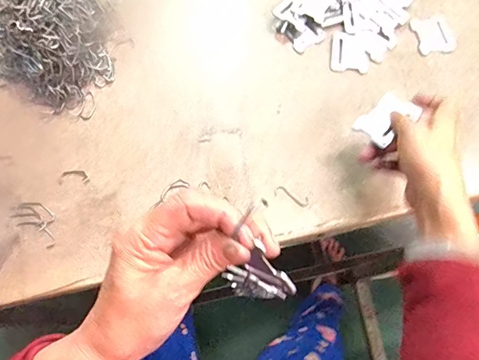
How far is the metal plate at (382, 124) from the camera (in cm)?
39.4
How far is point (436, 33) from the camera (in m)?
0.50
